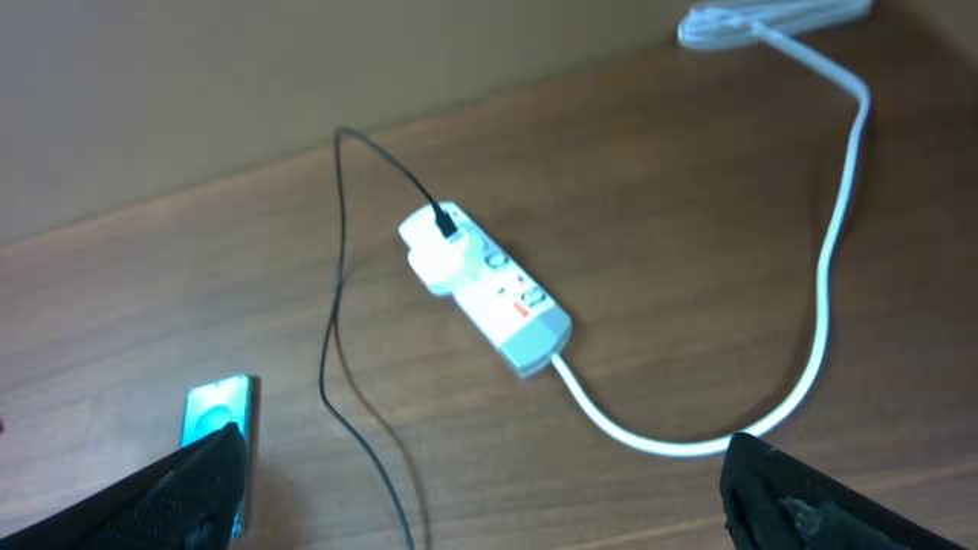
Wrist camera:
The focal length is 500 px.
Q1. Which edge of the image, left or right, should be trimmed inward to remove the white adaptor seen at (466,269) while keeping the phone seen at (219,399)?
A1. Right.

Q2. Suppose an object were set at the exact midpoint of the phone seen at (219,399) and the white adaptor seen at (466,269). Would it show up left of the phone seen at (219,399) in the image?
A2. No.

